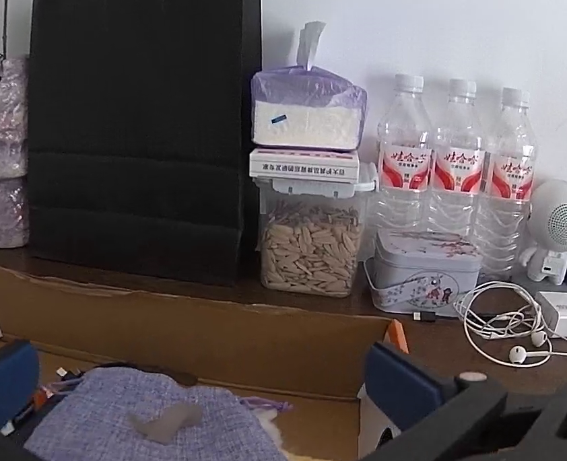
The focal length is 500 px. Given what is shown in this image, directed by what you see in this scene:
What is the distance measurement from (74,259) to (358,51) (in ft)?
1.334

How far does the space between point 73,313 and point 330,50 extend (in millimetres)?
397

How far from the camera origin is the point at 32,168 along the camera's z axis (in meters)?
0.521

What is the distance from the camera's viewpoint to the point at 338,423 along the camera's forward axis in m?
0.322

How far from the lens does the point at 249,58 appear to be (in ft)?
1.556

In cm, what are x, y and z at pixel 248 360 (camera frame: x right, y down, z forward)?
(-2.3, 9.2, 34.5)

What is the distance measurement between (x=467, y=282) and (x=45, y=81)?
0.494 meters

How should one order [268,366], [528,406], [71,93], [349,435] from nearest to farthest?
[528,406], [349,435], [268,366], [71,93]

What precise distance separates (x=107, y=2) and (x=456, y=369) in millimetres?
489

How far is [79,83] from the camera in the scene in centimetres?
48.8

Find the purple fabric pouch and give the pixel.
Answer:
[162, 441]

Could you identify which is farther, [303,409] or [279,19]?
[279,19]

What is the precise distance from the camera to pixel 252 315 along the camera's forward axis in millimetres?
333

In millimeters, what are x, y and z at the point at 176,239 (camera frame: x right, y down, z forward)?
(-111, 9, 515)

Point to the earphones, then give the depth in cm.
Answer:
(512, 326), 45.3 cm

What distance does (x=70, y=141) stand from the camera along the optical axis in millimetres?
506

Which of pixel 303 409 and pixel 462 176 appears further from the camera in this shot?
pixel 462 176

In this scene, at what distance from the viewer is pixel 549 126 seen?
0.541 m

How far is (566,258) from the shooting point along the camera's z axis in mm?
537
